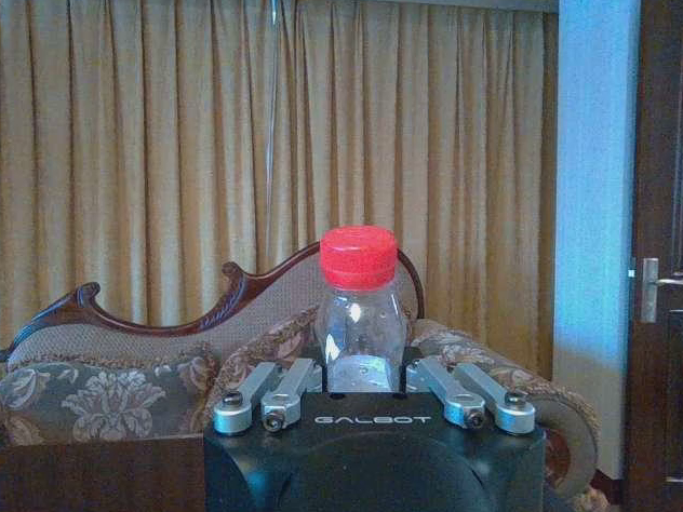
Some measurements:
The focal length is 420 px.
Query: Tell which is farther away: the surface at (524,26) or the surface at (68,295).
Result: The surface at (524,26).
Query: What depth does the camera see the surface at (271,148) at, in cm?
Result: 220 centimetres.
Query: Is it the surface at (399,69) or the surface at (147,364) that's closer to the camera?
Result: The surface at (147,364).
Query: does the surface at (198,119) exceed 100 centimetres in distance from the camera
Reply YES or NO.
Result: YES.
Query: What's the depth of the surface at (480,211) in this frame, in cm?
Result: 237 centimetres.
